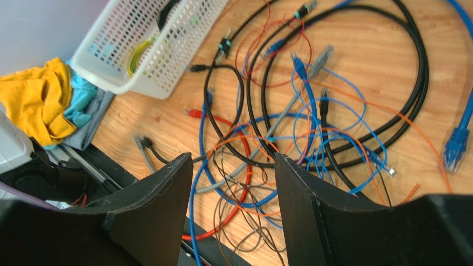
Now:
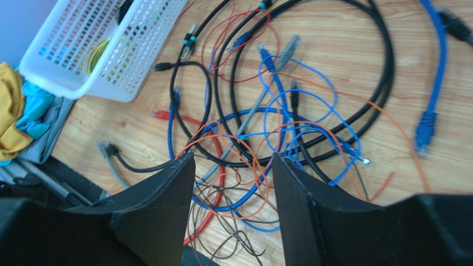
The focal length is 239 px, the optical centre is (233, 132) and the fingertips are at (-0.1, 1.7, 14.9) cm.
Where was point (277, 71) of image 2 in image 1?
[309, 79]
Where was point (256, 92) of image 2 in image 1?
[286, 98]
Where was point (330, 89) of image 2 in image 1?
[360, 100]
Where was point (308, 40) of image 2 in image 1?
[341, 50]
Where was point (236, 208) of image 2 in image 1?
[261, 205]
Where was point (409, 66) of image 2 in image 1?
[444, 81]
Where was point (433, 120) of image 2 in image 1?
[465, 137]
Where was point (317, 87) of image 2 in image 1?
[347, 96]
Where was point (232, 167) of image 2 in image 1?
[260, 167]
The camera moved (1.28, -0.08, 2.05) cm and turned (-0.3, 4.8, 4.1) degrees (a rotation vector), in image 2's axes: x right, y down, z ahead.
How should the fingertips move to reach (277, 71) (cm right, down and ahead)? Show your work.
Same point in image 1: (309, 79)
Lens distortion: small
Corrected for the turn = (309, 79) rotated by (0.3, -4.8, -4.1) degrees = (284, 74)
Disparity in x = 284 - 277 = 7 px, too small to triangulate
Depth ≈ 31.7 cm
Right of the camera = (x - centre x) × depth / focal length = (277 - 233) × 31.7 / 239 = 5.8 cm
Down from the camera = (y - centre y) × depth / focal length = (71 - 132) × 31.7 / 239 = -8.1 cm
From the fingertips = (right, down, depth) - fingertips = (5.8, -8.1, 31.7) - (-0.1, 1.7, 14.9) = (5.9, -9.8, 16.8) cm
Between the fingers? no
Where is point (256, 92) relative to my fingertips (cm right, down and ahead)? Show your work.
Same point in image 1: (286, 98)
Lens distortion: small
Corrected for the turn = (286, 98) rotated by (0.3, -4.8, -4.1) degrees = (263, 94)
Disparity in x = 263 - 256 = 7 px, too small to triangulate
Depth ≈ 33.6 cm
Right of the camera = (x - centre x) × depth / focal length = (256 - 233) × 33.6 / 239 = 3.2 cm
Down from the camera = (y - centre y) × depth / focal length = (92 - 132) × 33.6 / 239 = -5.6 cm
From the fingertips = (right, down, depth) - fingertips = (3.2, -5.6, 33.6) - (-0.1, 1.7, 14.9) = (3.3, -7.3, 18.7) cm
Between the fingers? no
